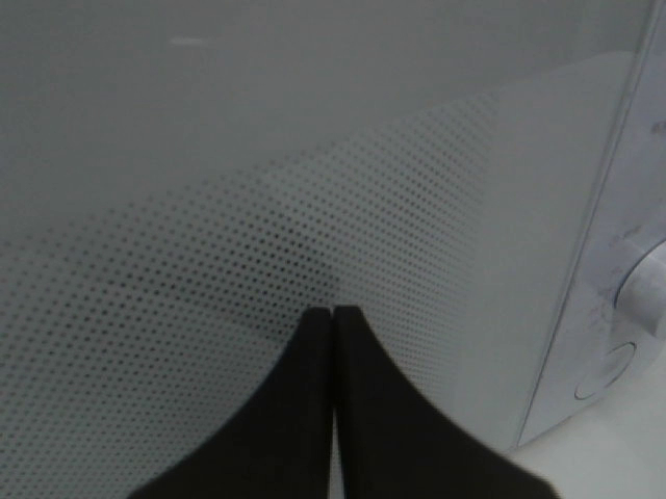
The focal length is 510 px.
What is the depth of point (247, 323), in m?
0.122
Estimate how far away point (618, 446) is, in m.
0.262
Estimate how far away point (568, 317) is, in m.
0.211
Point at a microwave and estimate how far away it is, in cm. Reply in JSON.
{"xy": [223, 168], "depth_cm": 10.3}
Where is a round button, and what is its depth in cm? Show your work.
Pixel: (605, 373)
Endpoints: (578, 400), (634, 344)
Span in the image = √((634 - 578)² + (400 - 344)²) = 79 px
Physical span ≈ 4.0 cm
Distance = focal length · physical span / span in the image = 510 · 4.0 / 79 = 25.8 cm
